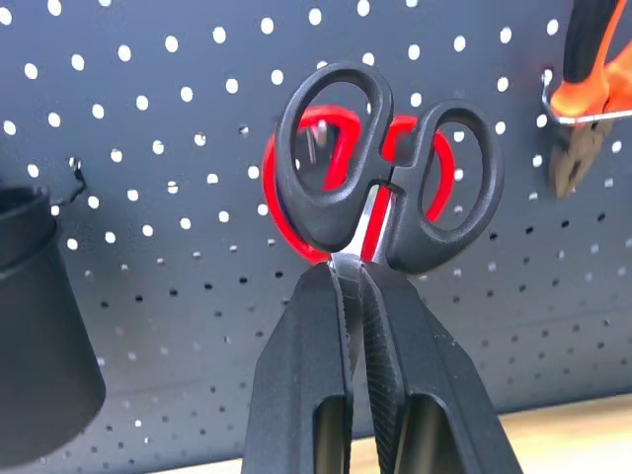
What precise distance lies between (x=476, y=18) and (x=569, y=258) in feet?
0.533

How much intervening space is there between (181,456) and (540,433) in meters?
0.301

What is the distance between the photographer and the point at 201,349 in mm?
276

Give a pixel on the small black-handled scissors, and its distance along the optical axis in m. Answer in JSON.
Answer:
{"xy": [386, 167], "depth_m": 0.104}

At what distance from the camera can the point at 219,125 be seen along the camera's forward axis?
0.198 m

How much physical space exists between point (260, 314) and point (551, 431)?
0.251m

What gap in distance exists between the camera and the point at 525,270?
0.830ft

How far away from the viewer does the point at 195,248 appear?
232mm

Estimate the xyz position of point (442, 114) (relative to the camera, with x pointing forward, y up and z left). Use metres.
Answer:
(0.107, 0.034, -0.035)

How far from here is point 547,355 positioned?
29.7 centimetres

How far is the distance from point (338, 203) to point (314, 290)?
0.095 feet

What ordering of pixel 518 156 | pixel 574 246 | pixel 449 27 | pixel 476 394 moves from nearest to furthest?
pixel 476 394, pixel 449 27, pixel 518 156, pixel 574 246

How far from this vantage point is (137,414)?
0.313 meters

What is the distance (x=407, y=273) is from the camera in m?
0.107

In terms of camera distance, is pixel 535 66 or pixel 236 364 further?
pixel 236 364

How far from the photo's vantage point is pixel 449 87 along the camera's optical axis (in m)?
0.194

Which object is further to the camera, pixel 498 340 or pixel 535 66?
pixel 498 340

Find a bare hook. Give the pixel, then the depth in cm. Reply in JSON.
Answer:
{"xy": [78, 175], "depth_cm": 20.7}

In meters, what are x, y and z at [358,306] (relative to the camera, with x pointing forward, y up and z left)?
(0.100, -0.017, -0.011)
